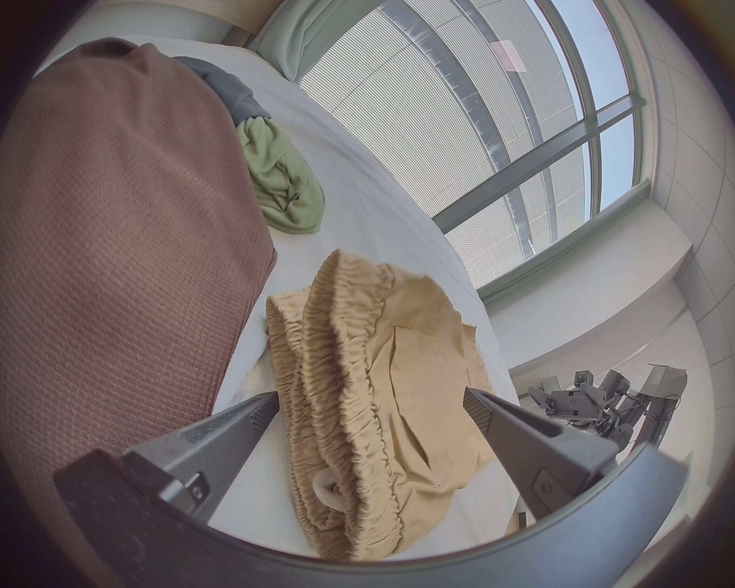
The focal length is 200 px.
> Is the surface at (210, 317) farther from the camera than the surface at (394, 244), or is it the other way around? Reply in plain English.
Given the surface at (210, 317) and the surface at (394, 244), the farther one from the lens is the surface at (394, 244).
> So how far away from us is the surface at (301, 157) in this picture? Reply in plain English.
The surface at (301, 157) appears at a camera distance of 17.9 centimeters.
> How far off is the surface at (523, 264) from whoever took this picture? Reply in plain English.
The scene depth at the surface at (523, 264) is 161.7 centimeters.
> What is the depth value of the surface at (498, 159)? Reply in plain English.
From the lens, the surface at (498, 159) is about 107.3 centimeters away.
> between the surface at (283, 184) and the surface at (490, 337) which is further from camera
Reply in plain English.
Of the surface at (283, 184) and the surface at (490, 337), the more distant from the viewpoint is the surface at (490, 337).
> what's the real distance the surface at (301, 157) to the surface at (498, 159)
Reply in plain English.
The estimated distance from the surface at (498, 159) to the surface at (301, 157) is 156.8 centimeters.
